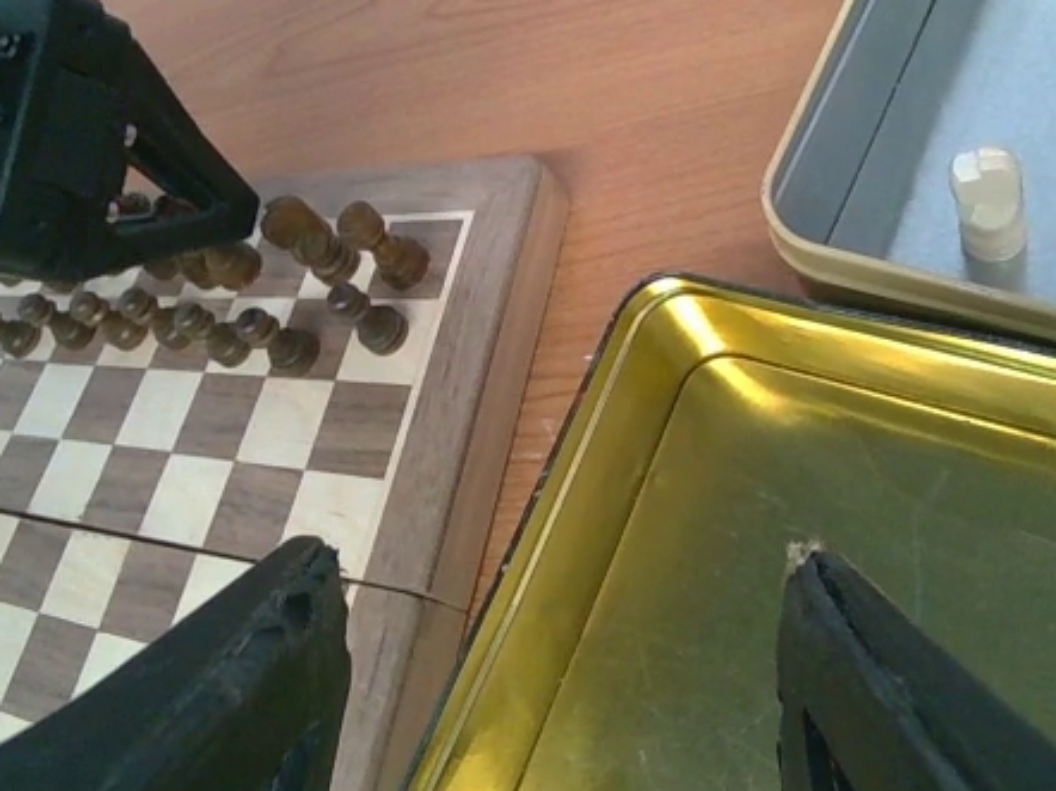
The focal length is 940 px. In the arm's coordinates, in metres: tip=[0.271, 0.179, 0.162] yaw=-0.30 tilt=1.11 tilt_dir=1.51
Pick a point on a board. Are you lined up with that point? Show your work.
Board: at (125, 476)
Spot straight below the gripper: (861, 740)
Error right in the picture ≈ -0.228 m
Error up in the picture ≈ 0.088 m
Picture right, in the arm's axes = (cos(yaw), sin(yaw)) = (cos(-0.30), sin(-0.30)) = (0.955, -0.296)
Picture up, in the arm's axes = (-sin(yaw), cos(yaw)) = (0.296, 0.955)
Move = error right * picture right + error up * picture up = -0.228 * (0.955, -0.296) + 0.088 * (0.296, 0.955) = (-0.192, 0.152) m
Target = tip + move = (0.271, 0.179) + (-0.192, 0.152) = (0.079, 0.331) m
Distance to move = sqrt((-0.192)^2 + 0.152^2) = 0.245 m
Lined up (within 0.02 m)? 0.245 >= 0.02, so no
